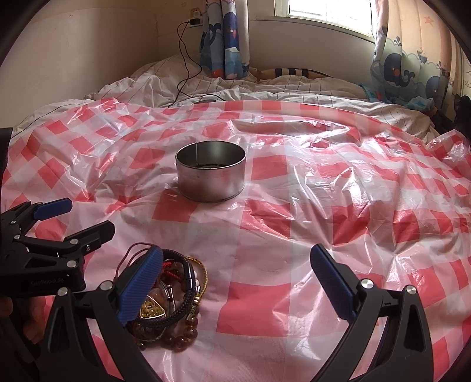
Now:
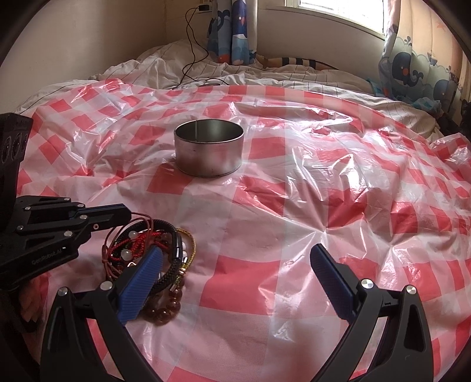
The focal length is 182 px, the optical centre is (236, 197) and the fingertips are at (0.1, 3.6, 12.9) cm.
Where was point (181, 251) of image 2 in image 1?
[194, 281]
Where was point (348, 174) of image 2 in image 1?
[350, 189]
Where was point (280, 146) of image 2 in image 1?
[282, 165]
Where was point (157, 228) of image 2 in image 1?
[166, 258]
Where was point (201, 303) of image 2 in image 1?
[217, 330]
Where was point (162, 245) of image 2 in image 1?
[173, 275]
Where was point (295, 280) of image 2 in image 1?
[306, 300]
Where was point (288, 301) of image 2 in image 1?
[301, 321]
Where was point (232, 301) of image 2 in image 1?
[248, 326]
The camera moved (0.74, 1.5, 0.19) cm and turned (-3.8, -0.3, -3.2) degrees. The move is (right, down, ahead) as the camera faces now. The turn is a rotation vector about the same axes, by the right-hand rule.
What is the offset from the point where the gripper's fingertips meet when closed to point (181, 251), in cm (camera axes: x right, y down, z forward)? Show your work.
Match in image 1: (194, 281)
Lens distortion: too large to triangulate
Estimated depth ~ 14.3 cm
Right of the camera ~ -4.6 cm
Down from the camera ~ 4.6 cm
From the fingertips = (right, down, depth) - fingertips = (-4.6, 4.6, 14.3) - (0.1, 3.6, 12.9) = (-4.7, 1.0, 1.4) cm
Between the fingers? maybe
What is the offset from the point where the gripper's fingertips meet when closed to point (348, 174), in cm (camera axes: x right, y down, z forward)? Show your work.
Match in image 1: (350, 189)
Lens distortion: too large to triangulate
Estimated depth ~ 21.4 cm
Right of the camera ~ 15.3 cm
Down from the camera ~ -3.1 cm
From the fingertips = (right, down, depth) - fingertips = (15.3, -3.1, 21.4) - (0.1, 3.6, 12.9) = (15.2, -6.7, 8.5) cm
Between the fingers? no
